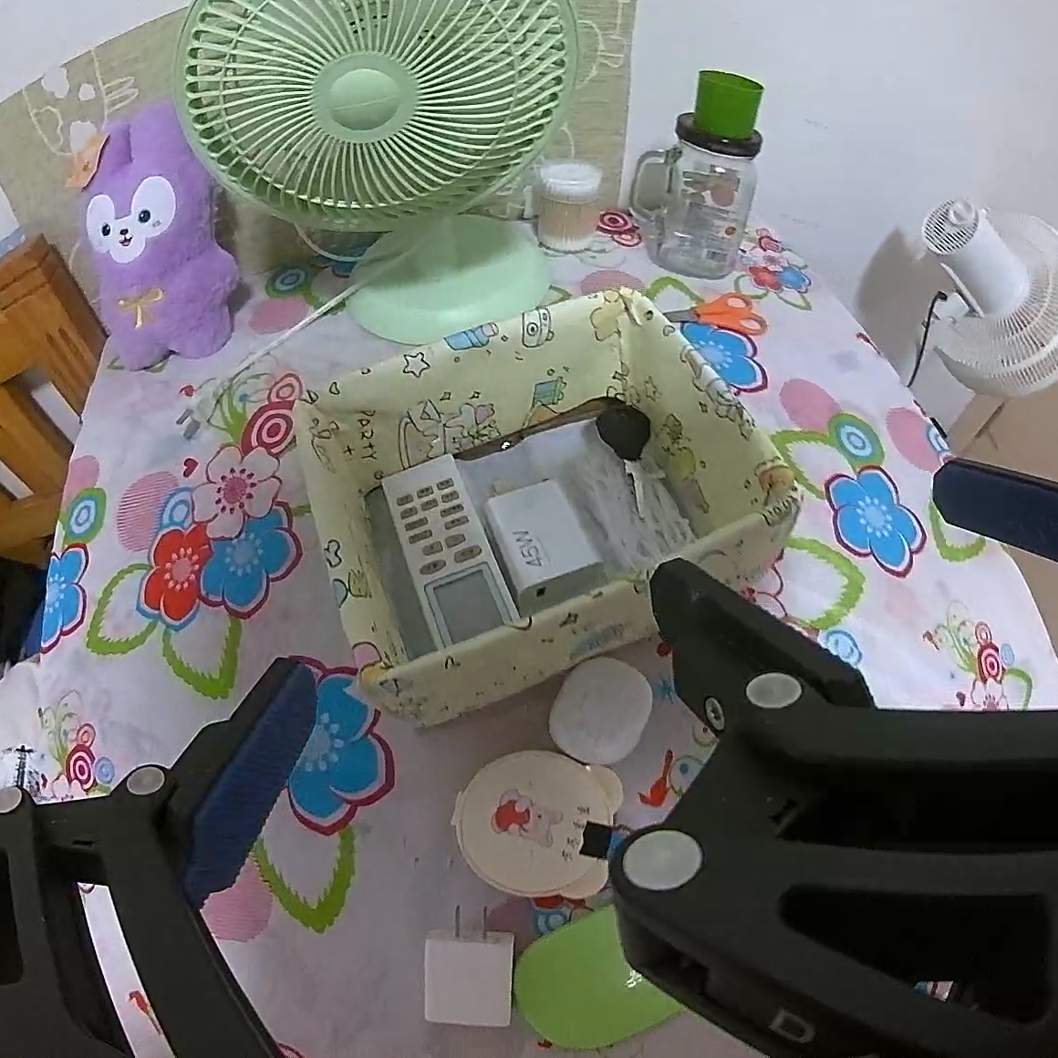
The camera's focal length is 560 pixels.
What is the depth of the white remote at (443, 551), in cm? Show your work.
Physical span ≈ 4.4 cm
Edges: (406, 567), (485, 535)
Apparent span = √((485 − 406)² + (567 − 535)²) = 85 px
Depth = focal length × physical span / apparent span = 560 × 4.4 / 85 = 29.0 cm
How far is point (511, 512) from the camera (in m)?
0.294
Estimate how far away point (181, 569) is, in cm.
31.3
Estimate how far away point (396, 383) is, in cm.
27.1
